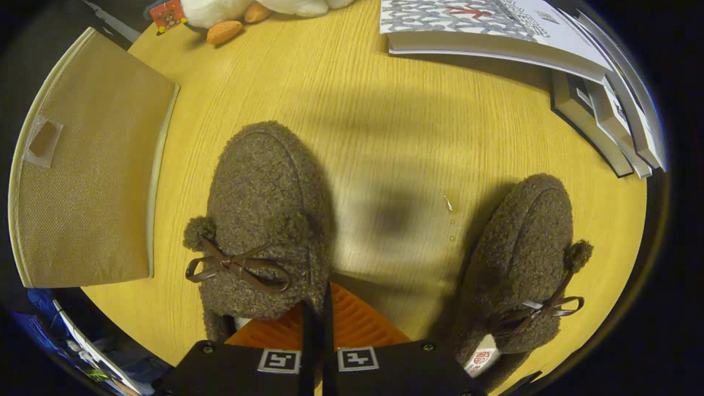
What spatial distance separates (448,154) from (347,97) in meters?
0.099

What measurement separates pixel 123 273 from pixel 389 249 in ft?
0.833

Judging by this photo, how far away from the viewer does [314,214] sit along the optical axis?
132 millimetres

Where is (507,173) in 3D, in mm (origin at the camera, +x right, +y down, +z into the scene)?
(129, -22, 167)

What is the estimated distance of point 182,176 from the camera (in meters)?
0.199

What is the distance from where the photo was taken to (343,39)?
19.6cm

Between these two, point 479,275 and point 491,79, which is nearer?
point 479,275

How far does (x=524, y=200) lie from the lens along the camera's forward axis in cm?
11.6

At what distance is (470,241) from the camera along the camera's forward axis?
16.6 centimetres

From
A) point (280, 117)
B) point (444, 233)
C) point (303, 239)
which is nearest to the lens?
point (303, 239)

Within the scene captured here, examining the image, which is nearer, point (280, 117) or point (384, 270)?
point (384, 270)

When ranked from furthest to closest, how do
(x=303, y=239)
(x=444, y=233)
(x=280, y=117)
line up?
(x=280, y=117) → (x=444, y=233) → (x=303, y=239)

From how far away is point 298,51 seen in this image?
0.655 feet

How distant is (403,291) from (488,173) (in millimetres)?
124

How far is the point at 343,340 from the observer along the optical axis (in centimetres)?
8.1

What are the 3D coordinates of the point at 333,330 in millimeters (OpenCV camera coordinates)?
(-6, 66, 89)

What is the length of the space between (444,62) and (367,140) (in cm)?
12.4

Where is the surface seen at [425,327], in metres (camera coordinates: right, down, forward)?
(0.064, 0.120, 0.162)

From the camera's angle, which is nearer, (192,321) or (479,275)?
(479,275)

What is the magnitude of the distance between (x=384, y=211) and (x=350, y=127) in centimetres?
8.1

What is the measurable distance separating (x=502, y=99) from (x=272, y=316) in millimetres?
258

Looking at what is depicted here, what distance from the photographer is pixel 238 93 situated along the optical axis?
20.1 cm

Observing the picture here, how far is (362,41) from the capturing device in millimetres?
193
